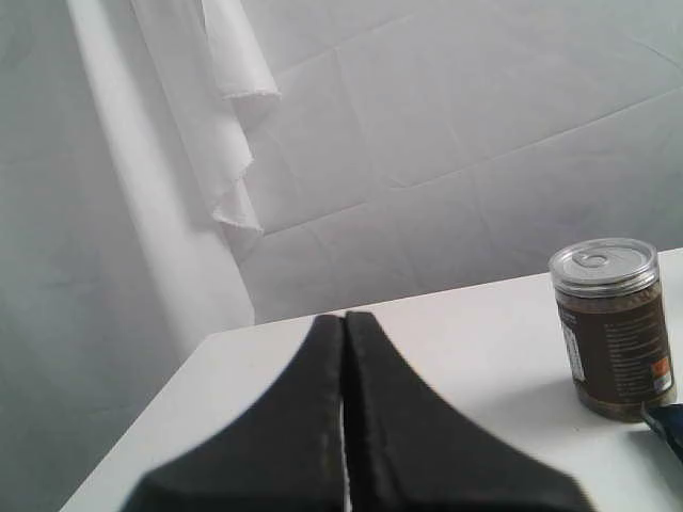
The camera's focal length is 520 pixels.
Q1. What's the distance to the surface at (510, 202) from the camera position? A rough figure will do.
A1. roughly 704 mm

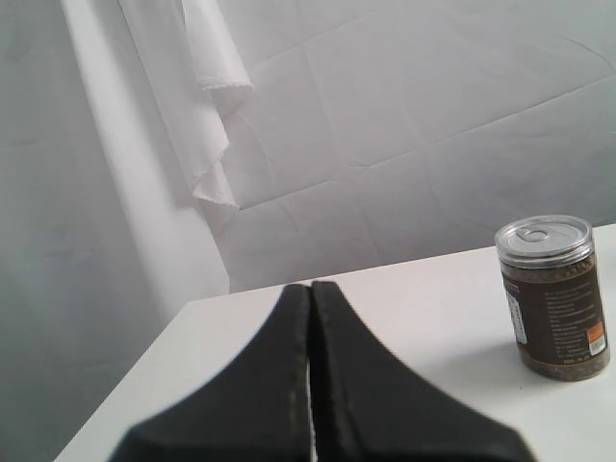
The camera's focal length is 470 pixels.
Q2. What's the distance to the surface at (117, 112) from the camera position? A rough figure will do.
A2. roughly 711 mm

